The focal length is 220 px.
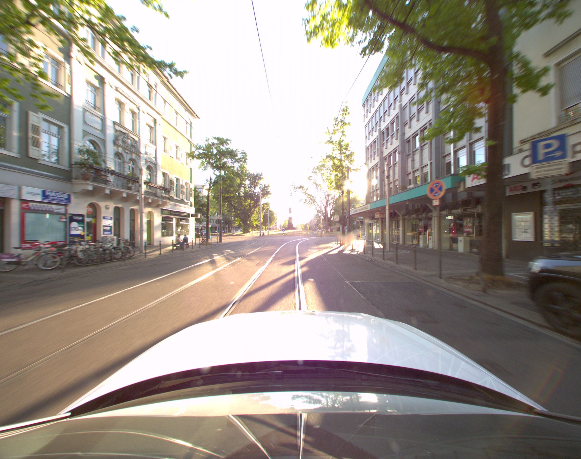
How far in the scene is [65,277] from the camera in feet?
25.5

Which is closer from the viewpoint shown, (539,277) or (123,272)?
(539,277)

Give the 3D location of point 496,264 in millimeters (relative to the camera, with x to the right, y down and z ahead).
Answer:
(5372, 959, 5782)

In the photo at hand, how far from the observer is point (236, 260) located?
10.9 m

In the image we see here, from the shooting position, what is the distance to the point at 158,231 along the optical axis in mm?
21771

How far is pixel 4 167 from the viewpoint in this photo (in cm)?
1016

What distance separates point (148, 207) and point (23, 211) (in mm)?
9393

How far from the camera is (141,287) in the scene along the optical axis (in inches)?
232

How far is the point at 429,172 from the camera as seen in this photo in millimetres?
15966

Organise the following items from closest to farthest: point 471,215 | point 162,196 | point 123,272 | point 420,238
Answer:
1. point 123,272
2. point 420,238
3. point 471,215
4. point 162,196

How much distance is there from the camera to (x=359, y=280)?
6573mm

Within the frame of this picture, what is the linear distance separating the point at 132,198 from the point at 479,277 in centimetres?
2160

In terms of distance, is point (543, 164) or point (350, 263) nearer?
point (543, 164)

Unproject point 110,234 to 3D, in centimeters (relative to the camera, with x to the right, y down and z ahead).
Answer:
(-1357, 49, 1603)

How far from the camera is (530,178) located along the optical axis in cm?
550

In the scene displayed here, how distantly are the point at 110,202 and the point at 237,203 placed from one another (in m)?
50.0

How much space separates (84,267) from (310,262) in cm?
1003

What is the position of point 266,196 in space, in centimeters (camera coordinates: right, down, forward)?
(-806, -899, 6251)

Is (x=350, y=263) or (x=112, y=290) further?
(x=350, y=263)

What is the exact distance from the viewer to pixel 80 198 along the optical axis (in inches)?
542

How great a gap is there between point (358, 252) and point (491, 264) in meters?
9.13

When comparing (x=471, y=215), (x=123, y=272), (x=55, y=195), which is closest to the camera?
(x=123, y=272)

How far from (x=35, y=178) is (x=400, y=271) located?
18384 mm
